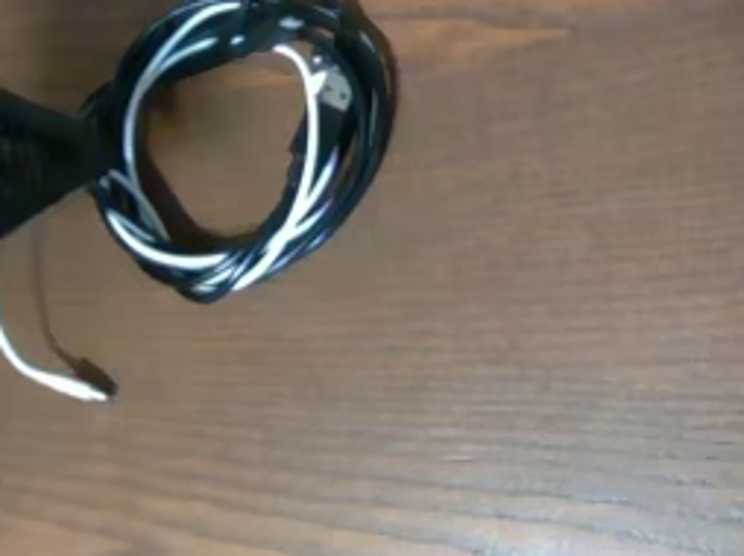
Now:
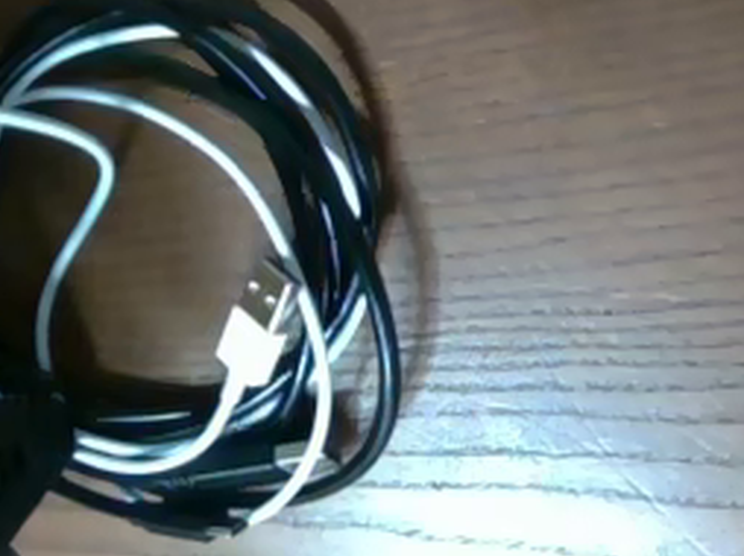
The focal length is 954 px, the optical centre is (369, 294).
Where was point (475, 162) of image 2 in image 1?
[552, 288]
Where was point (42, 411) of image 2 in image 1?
moved
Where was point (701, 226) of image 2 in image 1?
[699, 344]
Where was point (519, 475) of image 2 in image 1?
[561, 515]
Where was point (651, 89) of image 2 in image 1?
[671, 249]
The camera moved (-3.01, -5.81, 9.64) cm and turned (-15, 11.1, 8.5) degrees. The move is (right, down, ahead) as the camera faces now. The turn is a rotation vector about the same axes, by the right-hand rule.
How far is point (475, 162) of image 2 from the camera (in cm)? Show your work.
In image 1: (552, 288)
Lens distortion: small
With the camera's turn undone = (552, 288) rotated by (15, -11.1, -8.5) degrees = (346, 20)
Parallax in y = 20 - 162 = -142 px
Pixels from centre = 20 - 294 = -274 px
Depth = (focal length * move down - pixels from centre * move ahead) / parallax = (954 * (-5.81) - (-274) * 9.64) / (-142) = (-5542.74 - (-2641.36)) / (-142) = -2901.38 / (-142) = 20.4 cm
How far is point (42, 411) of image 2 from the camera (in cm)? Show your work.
In image 1: it moved, so can't triangulate
Depth: about 22.1 cm
